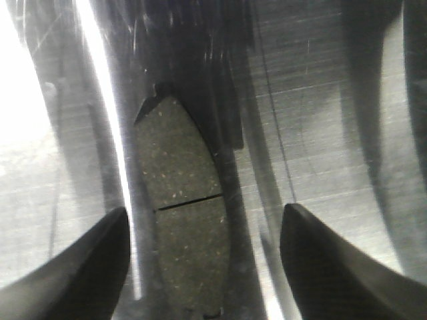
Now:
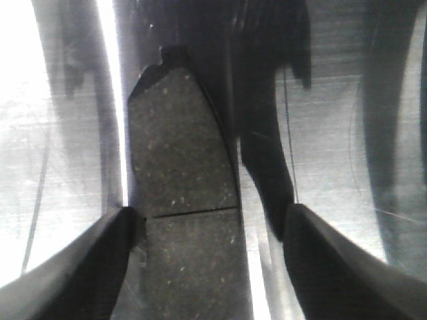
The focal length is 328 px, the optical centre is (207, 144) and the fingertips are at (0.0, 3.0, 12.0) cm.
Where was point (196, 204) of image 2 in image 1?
[191, 195]
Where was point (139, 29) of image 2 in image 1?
[137, 73]
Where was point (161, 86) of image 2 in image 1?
[156, 111]
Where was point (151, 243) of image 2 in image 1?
[160, 229]
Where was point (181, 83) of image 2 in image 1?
[171, 107]
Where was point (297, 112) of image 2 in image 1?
[283, 116]
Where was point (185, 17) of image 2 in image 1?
[170, 61]
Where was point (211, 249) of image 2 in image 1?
[206, 228]
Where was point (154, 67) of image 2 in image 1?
[150, 98]
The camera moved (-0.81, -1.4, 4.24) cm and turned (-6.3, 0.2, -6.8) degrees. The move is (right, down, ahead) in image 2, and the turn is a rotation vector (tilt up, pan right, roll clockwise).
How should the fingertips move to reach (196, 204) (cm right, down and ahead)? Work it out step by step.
Same point in image 1: (191, 195)
Lens distortion: small
Without the rotation = (191, 195) rotated by (6.3, -0.2, 6.8) degrees = (186, 156)
Shift in y = 156 - 204 = -48 px
Pixels from centre = 156 - 144 = 12 px
Depth = (focal length × move down - pixels from centre × move ahead) / shift = (328 × (-1.4) - 12 × 4.24) / (-48) = (-459.2 - 50.88) / (-48) = -510.08 / (-48) = 10.6 cm
Right of the camera = (x - centre x) × depth / focal length = (196 - 207) × 10.6 / 328 = -0.4 cm
Down from the camera = (y - centre y) × depth / focal length = (204 - 144) × 10.6 / 328 = 1.9 cm
Offset = (right, down, depth) - fingertips = (-0.4, 1.9, 10.6) - (0.0, 3.0, 12.0) = (-0.4, -1.1, -1.4) cm
Between the fingers? maybe
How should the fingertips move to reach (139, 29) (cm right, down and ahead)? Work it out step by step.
Same point in image 1: (137, 73)
Lens distortion: small
Without the rotation = (137, 73) rotated by (6.3, -0.2, 6.8) degrees = (145, 26)
Shift in x = 145 - 139 = 6 px, too small to triangulate
Estimated depth ≈ 11.4 cm
Right of the camera = (x - centre x) × depth / focal length = (139 - 207) × 11.4 / 328 = -2.4 cm
Down from the camera = (y - centre y) × depth / focal length = (29 - 144) × 11.4 / 328 = -4.0 cm
Offset = (right, down, depth) - fingertips = (-2.4, -4.0, 11.4) - (0.0, 3.0, 12.0) = (-2.4, -7.0, -0.6) cm
Between the fingers? no
